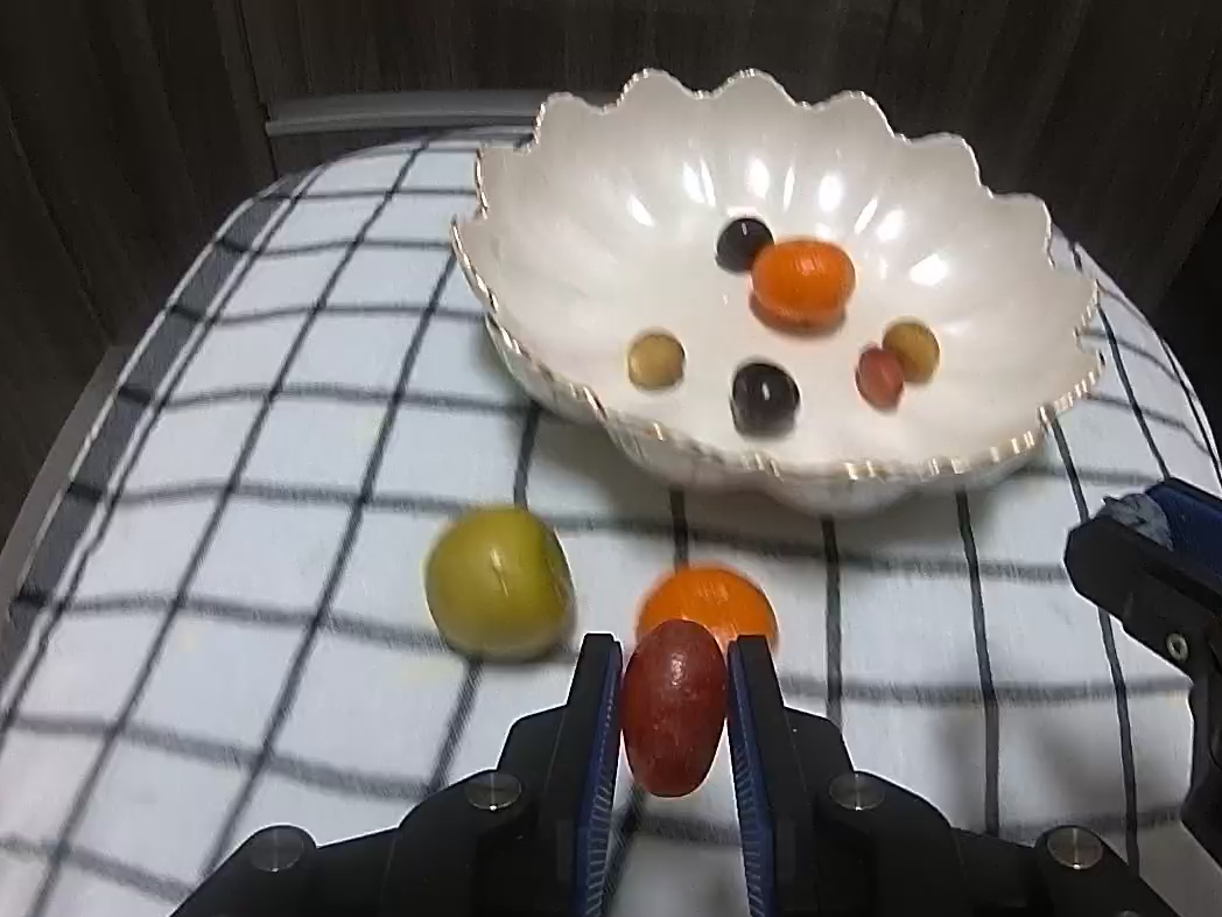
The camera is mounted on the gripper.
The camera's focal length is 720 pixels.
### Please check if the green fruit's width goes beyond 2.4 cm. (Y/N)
Y.

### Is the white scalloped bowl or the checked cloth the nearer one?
checked cloth

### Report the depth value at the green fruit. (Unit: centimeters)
20.4

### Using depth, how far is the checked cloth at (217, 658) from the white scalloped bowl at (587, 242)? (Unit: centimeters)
25.3

